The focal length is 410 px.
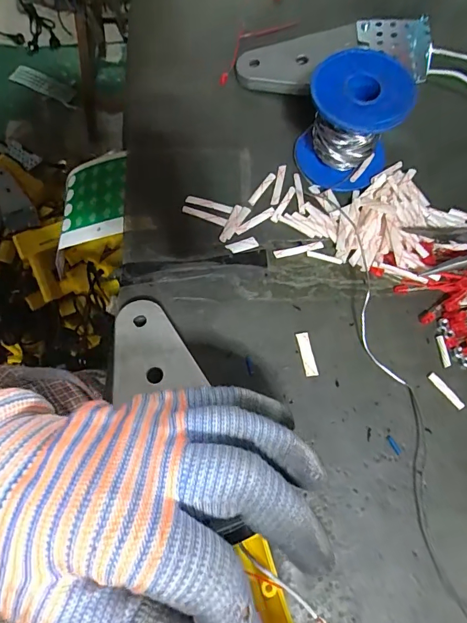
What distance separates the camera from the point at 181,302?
0.267m

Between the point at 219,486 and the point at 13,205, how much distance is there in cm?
89.7

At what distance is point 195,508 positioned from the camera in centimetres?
14.3

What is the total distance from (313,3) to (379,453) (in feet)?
1.247

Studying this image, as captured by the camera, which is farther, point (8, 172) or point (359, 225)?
point (8, 172)

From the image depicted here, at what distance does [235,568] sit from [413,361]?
0.175 meters

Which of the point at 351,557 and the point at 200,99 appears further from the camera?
the point at 200,99

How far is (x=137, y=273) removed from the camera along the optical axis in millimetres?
275

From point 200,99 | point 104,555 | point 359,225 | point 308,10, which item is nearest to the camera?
point 104,555

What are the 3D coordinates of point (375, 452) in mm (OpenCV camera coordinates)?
(81, 81, 238)

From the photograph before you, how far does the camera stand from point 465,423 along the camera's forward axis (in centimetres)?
24.6

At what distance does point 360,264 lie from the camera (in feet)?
0.915

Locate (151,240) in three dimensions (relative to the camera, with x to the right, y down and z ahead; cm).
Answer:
(-5.7, -4.9, 28.4)

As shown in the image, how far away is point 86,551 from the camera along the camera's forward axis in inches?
4.75

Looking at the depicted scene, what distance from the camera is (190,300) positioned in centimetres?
26.8

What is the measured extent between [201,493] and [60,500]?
1.77 inches

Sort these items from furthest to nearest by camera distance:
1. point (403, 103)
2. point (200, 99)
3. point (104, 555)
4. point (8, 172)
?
point (8, 172) > point (200, 99) > point (403, 103) > point (104, 555)

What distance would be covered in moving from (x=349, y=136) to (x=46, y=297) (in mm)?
790

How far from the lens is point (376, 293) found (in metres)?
0.273

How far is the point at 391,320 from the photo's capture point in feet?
0.878

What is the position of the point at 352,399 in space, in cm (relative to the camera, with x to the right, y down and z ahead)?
(7.1, 5.3, 24.8)

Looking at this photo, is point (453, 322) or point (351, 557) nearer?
point (351, 557)

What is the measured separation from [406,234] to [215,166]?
0.470 feet
